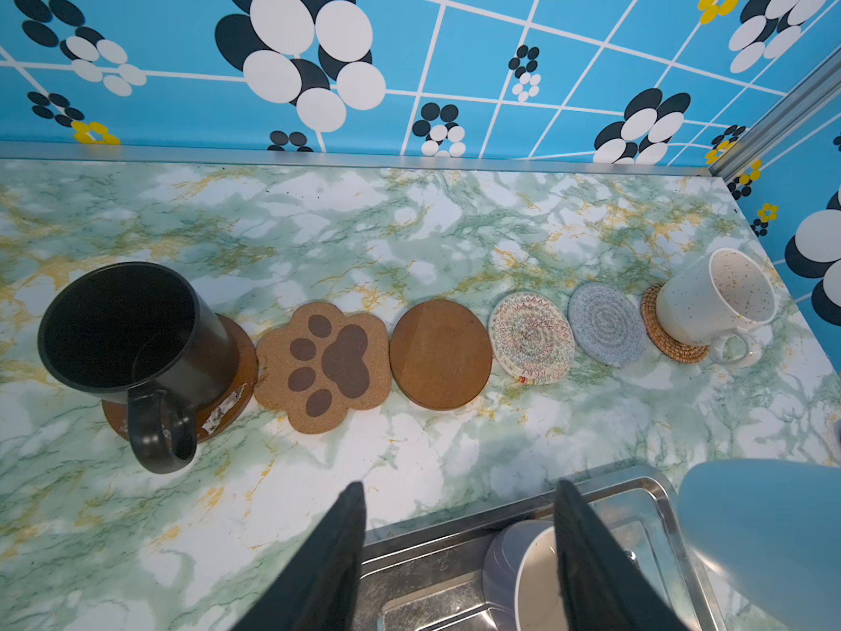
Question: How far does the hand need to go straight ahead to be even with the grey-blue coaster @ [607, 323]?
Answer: 12.6in forward.

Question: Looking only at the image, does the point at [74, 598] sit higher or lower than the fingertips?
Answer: In the image, the point at [74, 598] appears lower than the fingertips.

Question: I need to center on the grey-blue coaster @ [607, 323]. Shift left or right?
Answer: I'd say right.

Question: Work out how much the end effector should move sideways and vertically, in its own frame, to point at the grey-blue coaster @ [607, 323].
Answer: Move 7.6in right and 5.5in down.

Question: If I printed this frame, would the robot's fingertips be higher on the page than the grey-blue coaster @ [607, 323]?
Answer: No.

